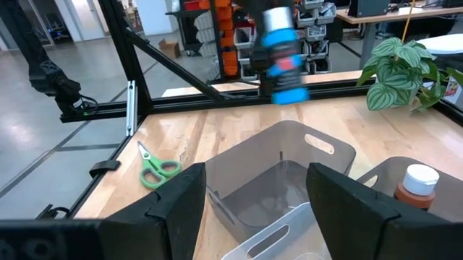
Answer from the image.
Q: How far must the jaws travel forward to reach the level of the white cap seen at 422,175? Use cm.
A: Around 10.7 cm to go.
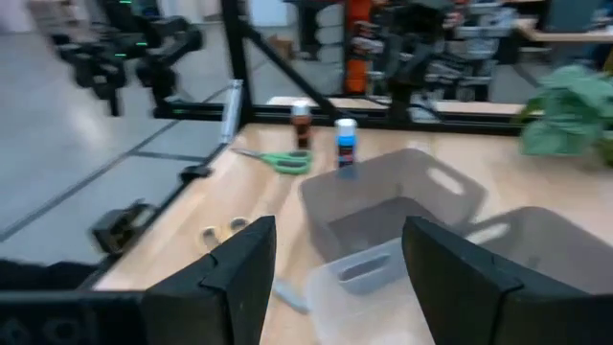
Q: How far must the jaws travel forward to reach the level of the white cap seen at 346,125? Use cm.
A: Around 40.7 cm to go.
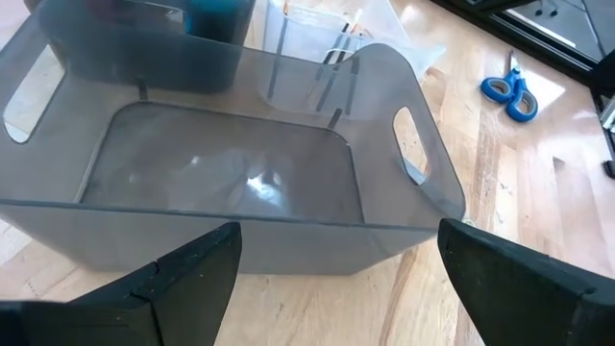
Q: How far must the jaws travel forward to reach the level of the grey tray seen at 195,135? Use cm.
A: Around 12.8 cm to go.
